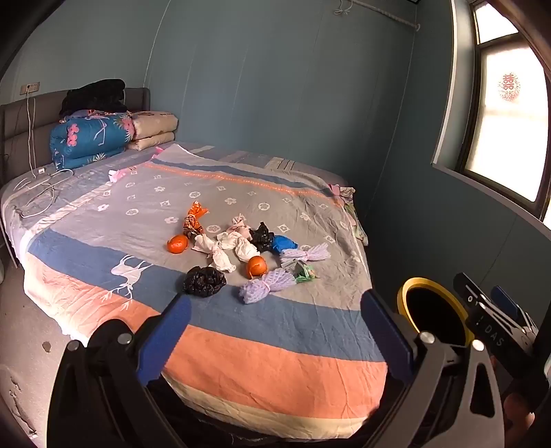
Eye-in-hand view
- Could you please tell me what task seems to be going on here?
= A robot or hand-held gripper seems to be getting ready to pick up the small items scattered on the bedding.
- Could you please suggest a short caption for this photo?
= Assorted small items on a bed
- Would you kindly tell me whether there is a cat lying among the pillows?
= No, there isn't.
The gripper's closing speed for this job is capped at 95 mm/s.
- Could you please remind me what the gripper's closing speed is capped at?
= The gripper's closing speed is capped at 95 mm/s.
- Could you tell me how far apart the blue wad seen at <284, 244> and the bed seen at <262, 345> really are (centimetres)? Number only.
= 31.5
- Depth of the blue wad seen at <284, 244> from the viewer (centimetres)? Number only.
= 59.6
- Depth comparison between the bed seen at <262, 345> and the surface at <203, 237>: which is farther?
= surface at <203, 237>
